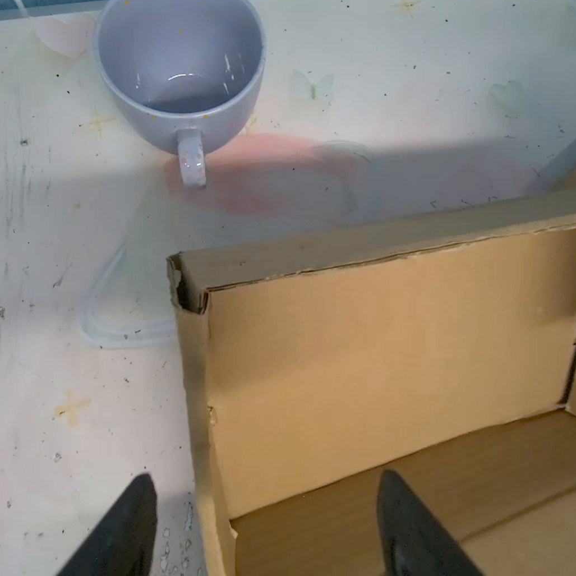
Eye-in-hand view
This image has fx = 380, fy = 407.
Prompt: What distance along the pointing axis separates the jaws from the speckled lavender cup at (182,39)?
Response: About 0.299 m, forward only.

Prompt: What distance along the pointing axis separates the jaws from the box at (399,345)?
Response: About 0.121 m, forward only.

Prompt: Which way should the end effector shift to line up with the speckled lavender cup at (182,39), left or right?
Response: Left.

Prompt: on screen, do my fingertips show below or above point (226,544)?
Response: In the photo, the fingertips are above point (226,544).

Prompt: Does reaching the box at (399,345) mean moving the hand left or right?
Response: Hmm, right.

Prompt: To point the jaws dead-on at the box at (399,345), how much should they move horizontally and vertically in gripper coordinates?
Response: It's 0.084 m to the right and 0.052 m down in the gripper's frame.

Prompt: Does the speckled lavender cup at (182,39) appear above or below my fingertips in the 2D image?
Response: In the 2D image, the speckled lavender cup at (182,39) is above the fingertips.

